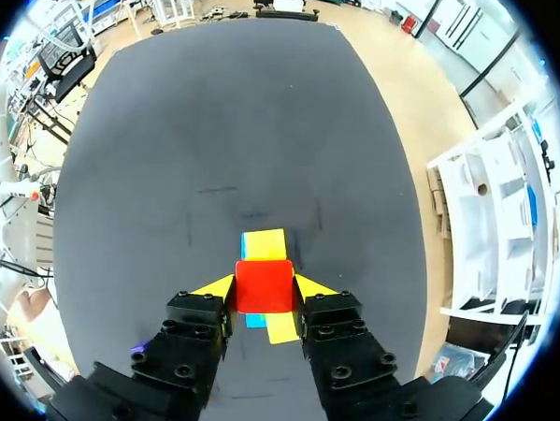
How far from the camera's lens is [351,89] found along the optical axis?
0.999 feet

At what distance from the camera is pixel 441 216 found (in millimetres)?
1100

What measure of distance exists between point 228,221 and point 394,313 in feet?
0.903

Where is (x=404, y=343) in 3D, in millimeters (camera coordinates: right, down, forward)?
(207, 219, 220)

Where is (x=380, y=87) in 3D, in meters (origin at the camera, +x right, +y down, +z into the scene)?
(0.862, -1.030, 1.278)

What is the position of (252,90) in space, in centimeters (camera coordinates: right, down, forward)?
(-4.3, -19.6, 27.8)

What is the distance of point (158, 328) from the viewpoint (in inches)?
7.56

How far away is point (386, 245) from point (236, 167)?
234mm

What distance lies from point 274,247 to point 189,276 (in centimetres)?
13.7

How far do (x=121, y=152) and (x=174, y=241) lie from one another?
7.17 inches

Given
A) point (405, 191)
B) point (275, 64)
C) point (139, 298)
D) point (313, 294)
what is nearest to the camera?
point (313, 294)

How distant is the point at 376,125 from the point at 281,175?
0.197 m

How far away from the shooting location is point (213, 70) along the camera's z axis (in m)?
0.282

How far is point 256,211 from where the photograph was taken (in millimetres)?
240

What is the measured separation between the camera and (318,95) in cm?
29.0

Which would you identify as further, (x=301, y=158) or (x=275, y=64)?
(x=275, y=64)

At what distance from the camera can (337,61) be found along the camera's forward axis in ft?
1.051

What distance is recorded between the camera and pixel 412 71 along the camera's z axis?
4.695 feet

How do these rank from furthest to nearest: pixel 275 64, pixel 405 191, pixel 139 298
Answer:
pixel 275 64, pixel 405 191, pixel 139 298

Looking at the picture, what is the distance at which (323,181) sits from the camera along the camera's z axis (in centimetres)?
25.8

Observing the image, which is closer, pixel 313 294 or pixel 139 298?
pixel 313 294

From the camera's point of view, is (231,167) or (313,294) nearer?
(313,294)

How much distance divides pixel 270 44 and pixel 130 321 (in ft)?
1.850
